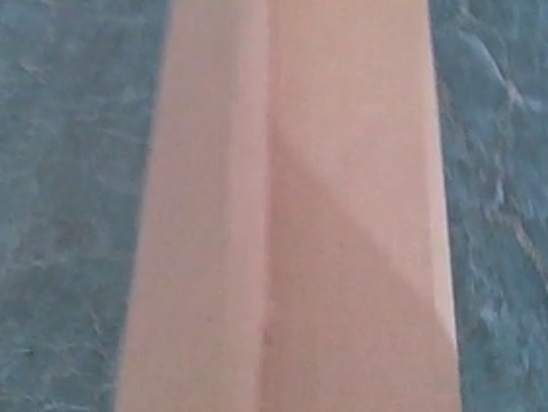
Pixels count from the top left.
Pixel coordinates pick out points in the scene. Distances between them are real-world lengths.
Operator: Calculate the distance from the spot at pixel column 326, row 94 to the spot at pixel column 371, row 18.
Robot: About 2.0 centimetres.
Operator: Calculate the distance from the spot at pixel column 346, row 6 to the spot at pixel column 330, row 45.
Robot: About 1.0 centimetres.
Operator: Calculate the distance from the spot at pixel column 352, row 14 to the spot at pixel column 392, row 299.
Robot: About 5.2 centimetres.
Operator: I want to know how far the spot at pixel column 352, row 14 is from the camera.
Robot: 13.3 centimetres from the camera.
